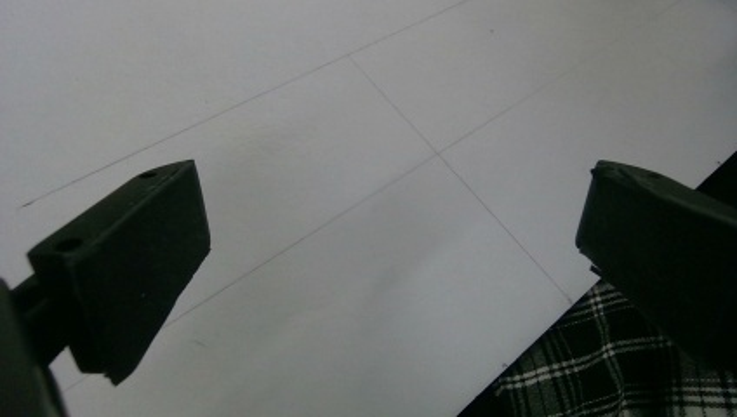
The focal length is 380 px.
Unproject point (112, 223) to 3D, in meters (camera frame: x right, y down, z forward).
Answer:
(-0.042, 0.002, 0.061)

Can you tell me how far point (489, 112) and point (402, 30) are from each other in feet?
0.28

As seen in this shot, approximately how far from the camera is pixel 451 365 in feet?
0.57

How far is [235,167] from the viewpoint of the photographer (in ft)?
0.68

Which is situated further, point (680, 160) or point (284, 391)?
point (680, 160)

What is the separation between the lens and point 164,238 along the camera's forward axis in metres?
0.07

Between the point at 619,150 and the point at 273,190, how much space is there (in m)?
0.22

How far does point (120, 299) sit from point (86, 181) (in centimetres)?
17.3

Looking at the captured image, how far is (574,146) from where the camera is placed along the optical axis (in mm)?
237

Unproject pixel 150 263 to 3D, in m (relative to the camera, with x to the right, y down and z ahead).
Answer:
(-0.039, 0.010, 0.068)

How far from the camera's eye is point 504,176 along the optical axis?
0.22m

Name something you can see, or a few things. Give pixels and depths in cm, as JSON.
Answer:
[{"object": "white table", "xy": [365, 122], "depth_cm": 22.9}]

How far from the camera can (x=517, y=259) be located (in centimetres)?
20.1

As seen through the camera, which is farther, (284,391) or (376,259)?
(376,259)

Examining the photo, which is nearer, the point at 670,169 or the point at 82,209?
the point at 82,209

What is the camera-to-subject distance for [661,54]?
0.28 meters

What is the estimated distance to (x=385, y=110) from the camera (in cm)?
23.5

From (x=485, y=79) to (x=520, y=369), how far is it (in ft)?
0.59
